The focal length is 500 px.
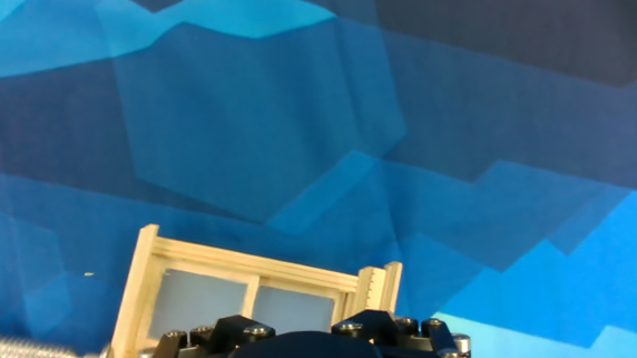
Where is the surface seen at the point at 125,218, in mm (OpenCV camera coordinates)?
(-111, 22, 288)

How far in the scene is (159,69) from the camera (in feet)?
0.975

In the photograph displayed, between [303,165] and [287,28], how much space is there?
8.5 centimetres

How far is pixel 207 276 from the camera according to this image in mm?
289

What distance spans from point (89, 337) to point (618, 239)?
1.096 ft

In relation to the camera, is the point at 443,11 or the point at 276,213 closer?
the point at 276,213

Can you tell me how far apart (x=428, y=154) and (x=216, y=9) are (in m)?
0.157

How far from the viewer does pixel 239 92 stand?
30.3 centimetres

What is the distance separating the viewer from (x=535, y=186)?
328 millimetres

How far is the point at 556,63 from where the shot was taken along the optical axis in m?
0.335

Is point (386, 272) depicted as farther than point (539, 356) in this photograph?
No

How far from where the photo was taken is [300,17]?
31.2 centimetres

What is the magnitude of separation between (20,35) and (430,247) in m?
0.272

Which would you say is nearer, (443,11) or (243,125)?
(243,125)

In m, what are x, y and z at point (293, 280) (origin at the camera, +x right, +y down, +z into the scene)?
(-0.015, 0.059, 0.293)

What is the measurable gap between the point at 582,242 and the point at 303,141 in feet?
0.635

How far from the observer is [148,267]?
0.276m

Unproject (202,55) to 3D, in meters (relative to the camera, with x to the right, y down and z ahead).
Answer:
(-0.070, -0.074, 0.302)

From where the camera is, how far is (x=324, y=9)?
31.5 centimetres

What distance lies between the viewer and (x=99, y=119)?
0.290 meters

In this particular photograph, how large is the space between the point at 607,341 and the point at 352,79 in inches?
9.30
